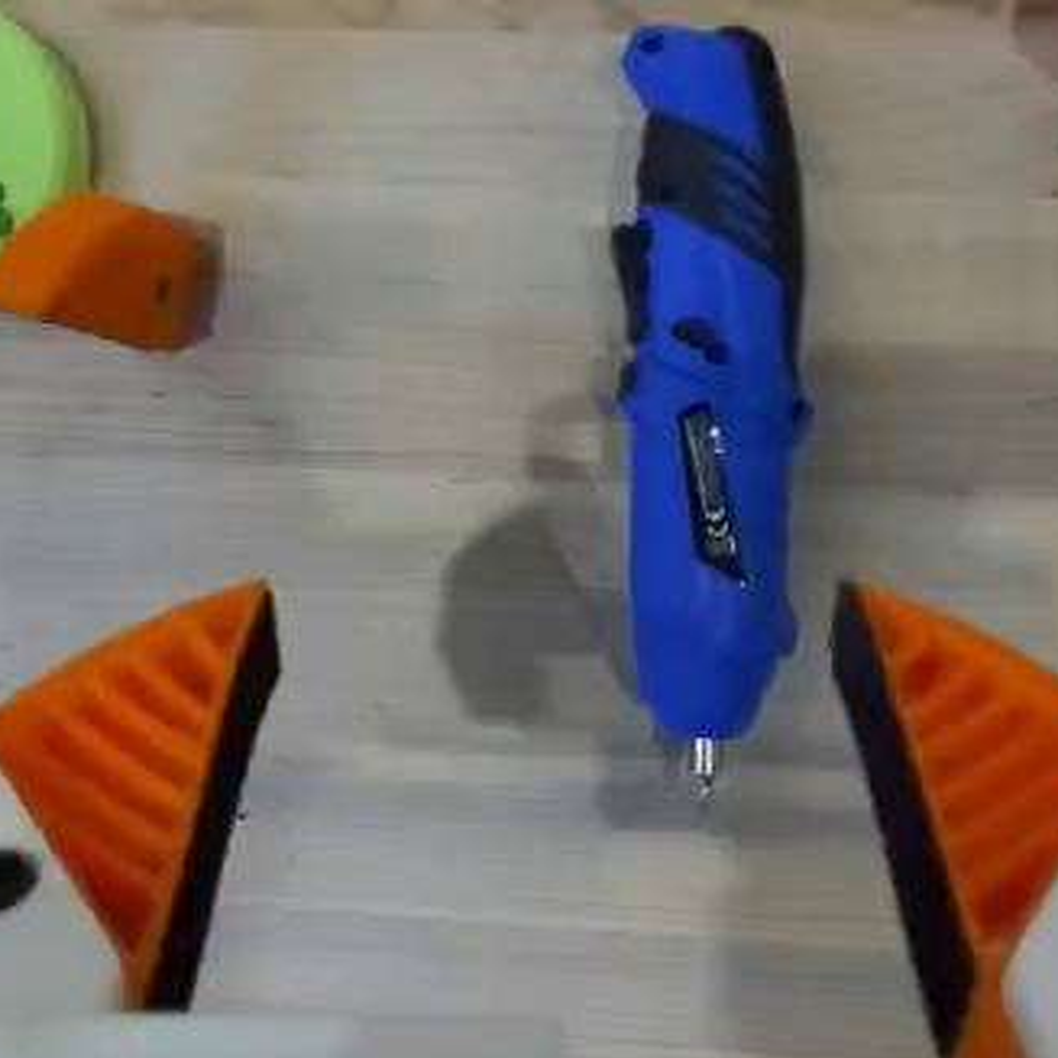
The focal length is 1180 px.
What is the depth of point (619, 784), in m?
0.38
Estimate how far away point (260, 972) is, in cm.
39.6
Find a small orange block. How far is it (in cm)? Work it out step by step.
Position in the image: (98, 270)
Edge pixels: (76, 327), (112, 199)
Apparent size = √((112 − 76)² + (327 − 199)²) = 133 px
True size ≈ 3.7 cm
Depth = focal length × true size / apparent size = 1180 × 3.7 / 133 = 32.8 cm
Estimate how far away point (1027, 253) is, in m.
0.36
